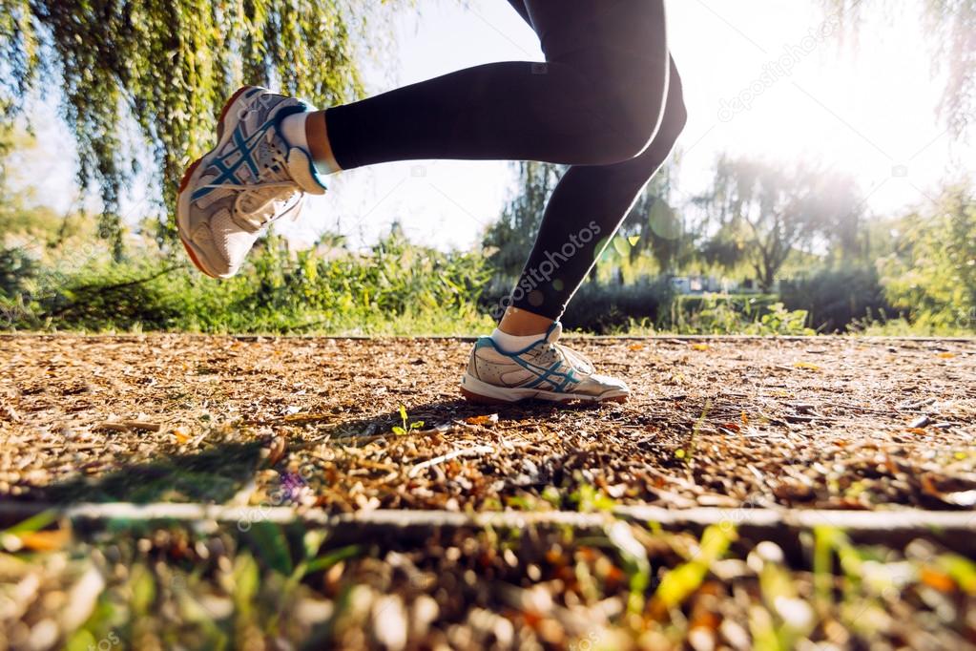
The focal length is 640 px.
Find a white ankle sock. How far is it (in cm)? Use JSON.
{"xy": [301, 138], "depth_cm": 81.6}
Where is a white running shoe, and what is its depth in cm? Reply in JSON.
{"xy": [243, 181], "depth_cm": 86.0}
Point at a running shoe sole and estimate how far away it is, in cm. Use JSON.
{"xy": [197, 170], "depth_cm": 89.4}
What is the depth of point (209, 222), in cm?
87.4
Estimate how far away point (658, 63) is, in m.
0.80
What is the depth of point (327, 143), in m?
0.80
